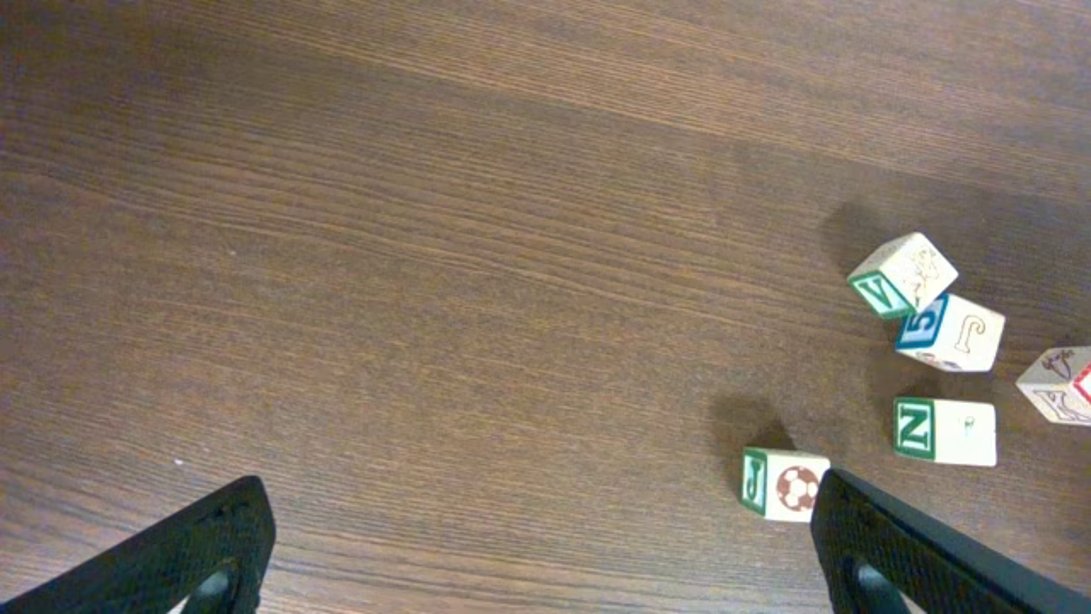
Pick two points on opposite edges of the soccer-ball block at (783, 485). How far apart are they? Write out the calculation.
Real span ≈ 3.1 cm
Opposite edges: (781, 518), (787, 450)
Apparent span = √((787 − 781)² + (518 − 450)²) = 68 px
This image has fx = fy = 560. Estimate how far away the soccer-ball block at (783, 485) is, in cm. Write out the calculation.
Distance = focal length × real span ÷ apparent span = 560 × 3.1 ÷ 68 = 25.5 cm
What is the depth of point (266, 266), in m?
0.290
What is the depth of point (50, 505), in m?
0.268
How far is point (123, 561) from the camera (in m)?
0.065
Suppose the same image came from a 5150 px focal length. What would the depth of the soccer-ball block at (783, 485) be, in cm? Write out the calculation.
Distance = focal length × real span ÷ apparent span = 5150 × 3.1 ÷ 68 = 234.8 cm
